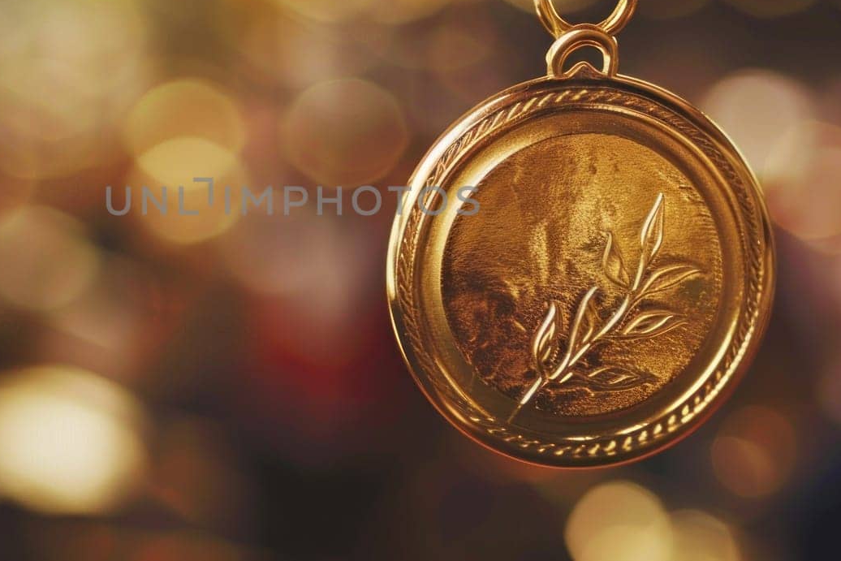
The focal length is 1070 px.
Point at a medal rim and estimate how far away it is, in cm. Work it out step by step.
Pixel: (713, 378)
Edge pixels: (515, 86), (655, 452)
Size in pixels = sqrt((655 - 515)^2 + (452 - 86)^2) = 392 px
Actual size ≈ 6.5 cm
Depth = focal length * actual size / size in pixels = 1070 * 6.5 / 392 = 17.7 cm
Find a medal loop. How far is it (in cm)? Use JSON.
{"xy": [564, 23], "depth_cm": 18.3}
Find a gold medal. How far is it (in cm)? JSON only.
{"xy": [582, 263], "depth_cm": 17.2}
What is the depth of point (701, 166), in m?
0.174
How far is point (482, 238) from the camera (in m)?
0.174
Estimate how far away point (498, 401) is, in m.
0.176
